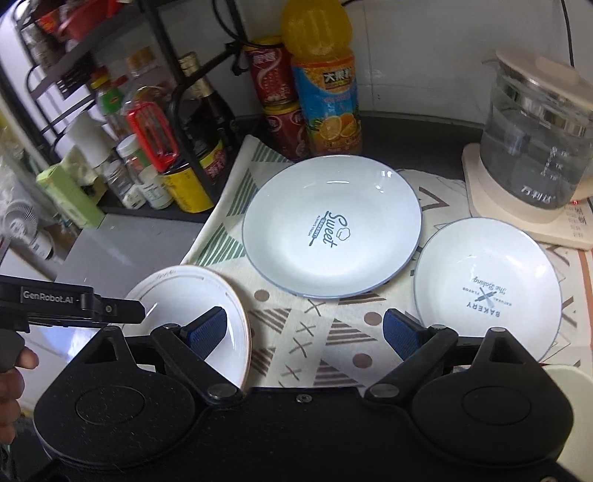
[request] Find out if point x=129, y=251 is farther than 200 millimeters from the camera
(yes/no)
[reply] Yes.
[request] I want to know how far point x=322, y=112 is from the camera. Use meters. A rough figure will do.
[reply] Roughly 0.32 meters.
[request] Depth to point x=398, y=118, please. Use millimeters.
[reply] Roughly 377 millimeters.
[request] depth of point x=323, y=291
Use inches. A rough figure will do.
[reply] Roughly 11 inches.
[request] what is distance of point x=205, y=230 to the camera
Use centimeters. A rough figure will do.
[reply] Roughly 33 centimeters.
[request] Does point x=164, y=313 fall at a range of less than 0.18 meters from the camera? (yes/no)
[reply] No.
